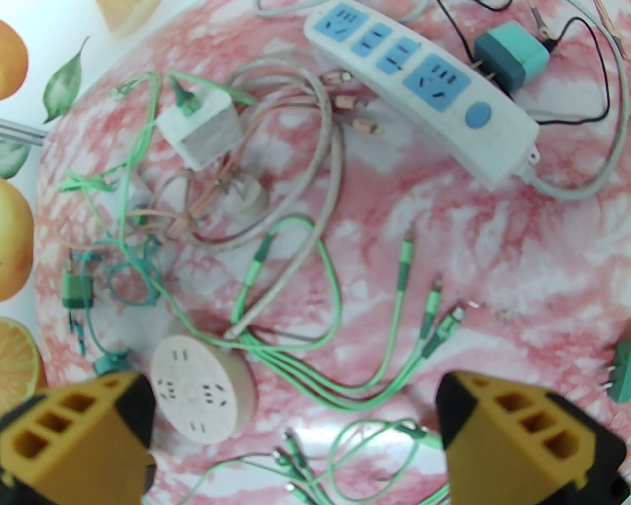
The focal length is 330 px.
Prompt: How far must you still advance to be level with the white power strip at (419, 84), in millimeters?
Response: About 143 millimeters.

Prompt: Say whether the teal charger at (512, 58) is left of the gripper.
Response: No.

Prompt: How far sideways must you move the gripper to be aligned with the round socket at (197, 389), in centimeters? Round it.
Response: Around 8 centimeters left.

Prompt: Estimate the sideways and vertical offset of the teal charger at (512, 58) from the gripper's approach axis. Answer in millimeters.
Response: To center the teal charger at (512, 58) on the tool axis, the gripper moves 137 millimeters right and 120 millimeters up.

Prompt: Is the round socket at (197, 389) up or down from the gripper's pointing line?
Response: In gripper coordinates, pointing straight at the round socket at (197, 389) requires the gripper to move down.

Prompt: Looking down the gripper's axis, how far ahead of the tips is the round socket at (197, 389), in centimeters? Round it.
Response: 10 centimeters or so.

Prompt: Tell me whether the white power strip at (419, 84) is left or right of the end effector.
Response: Hmm, right.

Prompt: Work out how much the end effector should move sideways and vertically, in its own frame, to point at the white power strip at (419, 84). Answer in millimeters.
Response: It's 74 millimeters right and 89 millimeters up in the gripper's frame.

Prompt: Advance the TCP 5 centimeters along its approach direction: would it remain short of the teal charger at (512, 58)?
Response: Yes.

